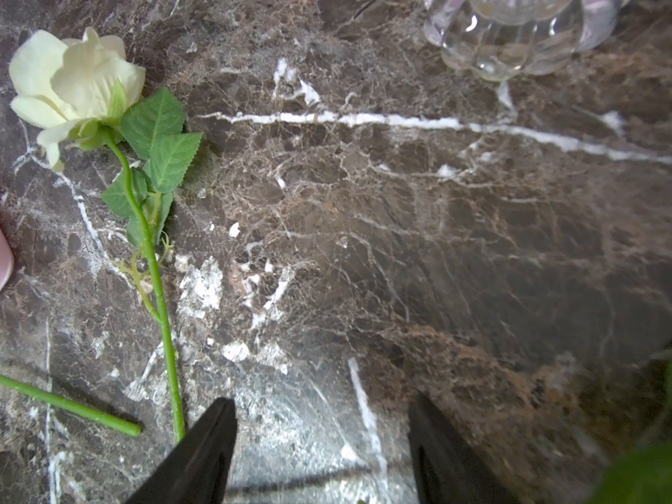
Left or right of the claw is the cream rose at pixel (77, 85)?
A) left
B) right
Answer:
A
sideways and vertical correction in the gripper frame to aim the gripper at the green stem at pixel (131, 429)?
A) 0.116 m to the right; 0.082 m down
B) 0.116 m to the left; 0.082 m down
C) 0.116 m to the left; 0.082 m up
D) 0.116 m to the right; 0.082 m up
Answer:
B
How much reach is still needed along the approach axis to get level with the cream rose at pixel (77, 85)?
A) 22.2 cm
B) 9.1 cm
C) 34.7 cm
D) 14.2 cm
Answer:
D
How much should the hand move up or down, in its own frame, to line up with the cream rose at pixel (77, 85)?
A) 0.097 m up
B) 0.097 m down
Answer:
A
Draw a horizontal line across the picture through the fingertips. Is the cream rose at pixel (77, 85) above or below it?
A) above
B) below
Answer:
A
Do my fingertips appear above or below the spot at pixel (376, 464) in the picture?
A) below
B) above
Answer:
B
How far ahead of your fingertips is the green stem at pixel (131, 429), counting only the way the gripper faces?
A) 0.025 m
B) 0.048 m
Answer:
B
